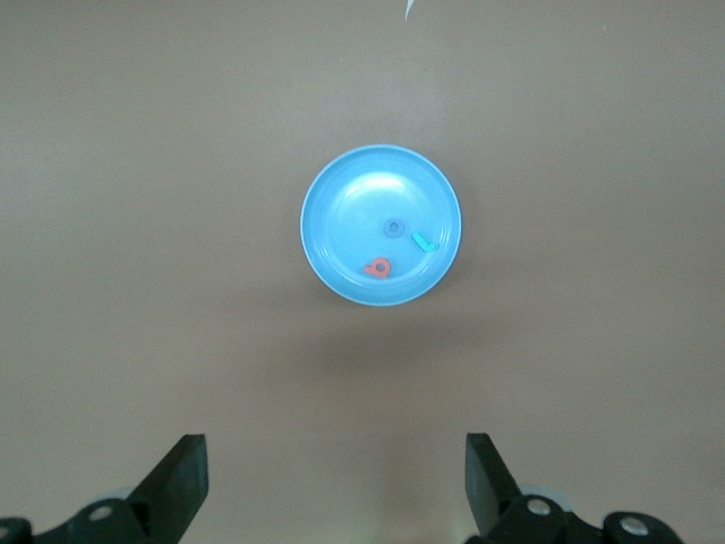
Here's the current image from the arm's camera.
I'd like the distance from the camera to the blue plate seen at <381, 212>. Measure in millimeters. 552 mm.
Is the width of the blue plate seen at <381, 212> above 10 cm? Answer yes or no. Yes.
